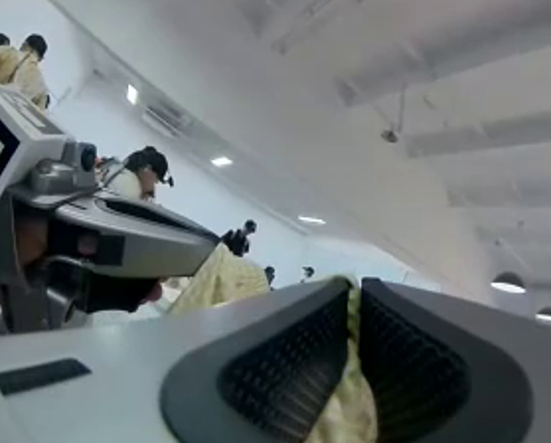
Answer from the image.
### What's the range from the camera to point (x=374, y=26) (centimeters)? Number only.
250.3

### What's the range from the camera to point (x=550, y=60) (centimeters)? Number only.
172.4

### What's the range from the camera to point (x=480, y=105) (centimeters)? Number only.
279.4

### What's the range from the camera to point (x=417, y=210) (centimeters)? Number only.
479.5

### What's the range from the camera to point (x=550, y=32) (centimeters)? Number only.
141.5

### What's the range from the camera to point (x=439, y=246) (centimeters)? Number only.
514.9

